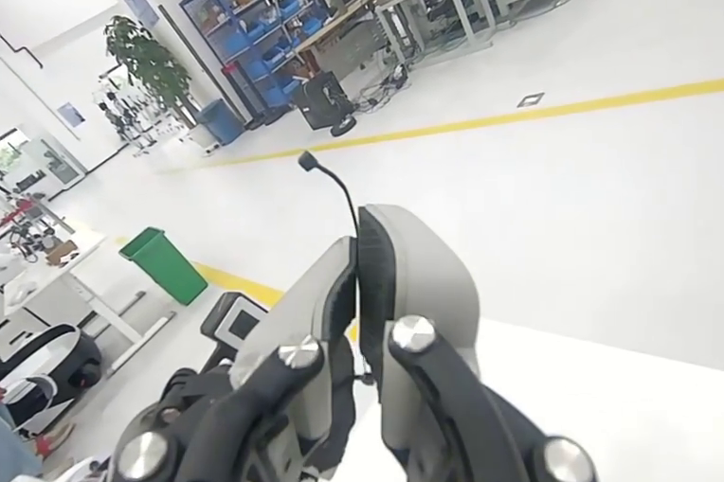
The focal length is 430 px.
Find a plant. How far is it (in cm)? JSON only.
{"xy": [152, 65], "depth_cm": 518.8}
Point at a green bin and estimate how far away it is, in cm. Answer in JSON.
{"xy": [152, 253], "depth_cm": 244.2}
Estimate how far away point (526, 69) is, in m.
2.731
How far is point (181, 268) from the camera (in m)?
2.563
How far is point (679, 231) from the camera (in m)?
1.279
